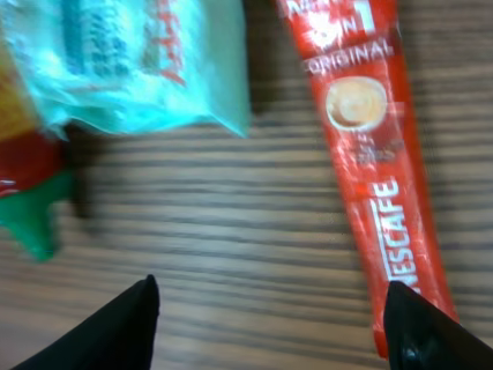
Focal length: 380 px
If air were blown at the green lid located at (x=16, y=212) from the photo's middle outward, which way would the green lid be pushed, right or left? left
If a grasp were aimed at the exact centre of this view, on which side of the green lid would the gripper close, right or left? right
